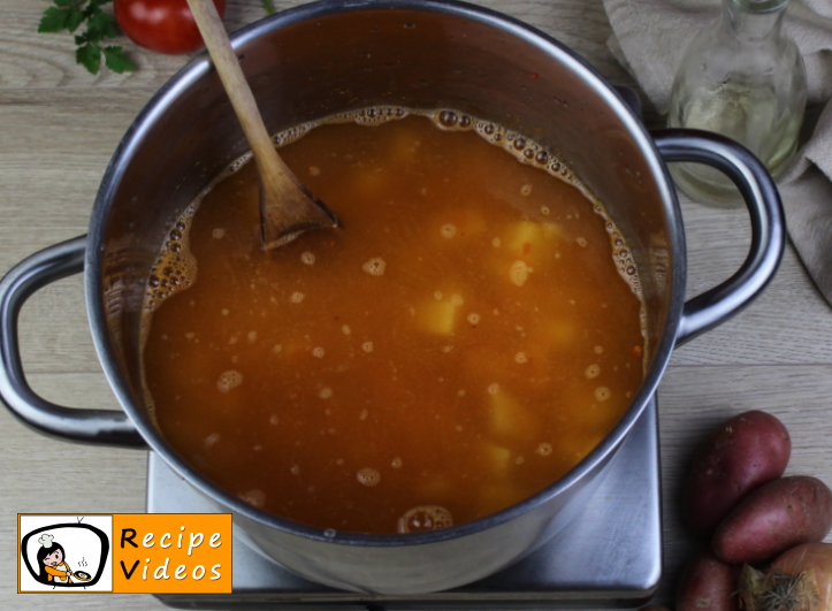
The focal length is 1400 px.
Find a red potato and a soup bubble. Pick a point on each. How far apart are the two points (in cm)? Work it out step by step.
Red potato: pixel (734, 467), depth ≈ 64.3 cm
Soup bubble: pixel (425, 519), depth ≈ 59.8 cm
Gap in the image plane ≈ 14.4 cm
Depth gap = 64.3 − 59.8 = 4.5 cm
Straight-line distance = √(gap in the image plane² + depth gap²) = √(14.4² + 4.5²) = 15.1 cm
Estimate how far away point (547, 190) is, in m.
0.664
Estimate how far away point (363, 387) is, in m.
0.619
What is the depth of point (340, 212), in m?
0.657
